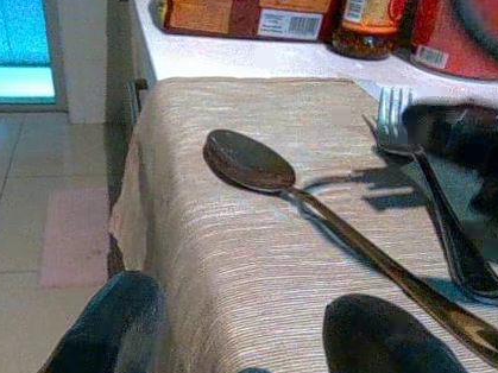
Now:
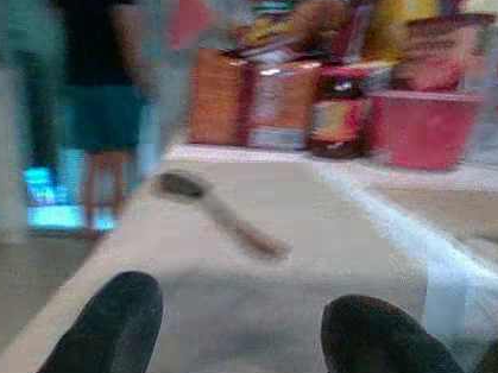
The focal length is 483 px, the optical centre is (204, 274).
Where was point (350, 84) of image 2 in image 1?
out of view
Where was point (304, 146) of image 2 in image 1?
[319, 37]
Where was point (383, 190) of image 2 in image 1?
hidden
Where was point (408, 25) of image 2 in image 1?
out of view
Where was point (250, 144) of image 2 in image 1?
[253, 34]
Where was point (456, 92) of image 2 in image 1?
out of view
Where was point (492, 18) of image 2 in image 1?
out of view
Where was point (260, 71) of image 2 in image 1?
out of view
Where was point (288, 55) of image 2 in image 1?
out of view
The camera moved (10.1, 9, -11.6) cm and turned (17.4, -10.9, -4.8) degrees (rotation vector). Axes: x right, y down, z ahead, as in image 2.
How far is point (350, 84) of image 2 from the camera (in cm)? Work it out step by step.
Match in image 1: out of view, so can't triangulate
Depth ~ 55.0 cm
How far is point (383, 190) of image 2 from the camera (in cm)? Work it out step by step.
Match in image 1: hidden, so can't triangulate
Depth ~ 44.3 cm
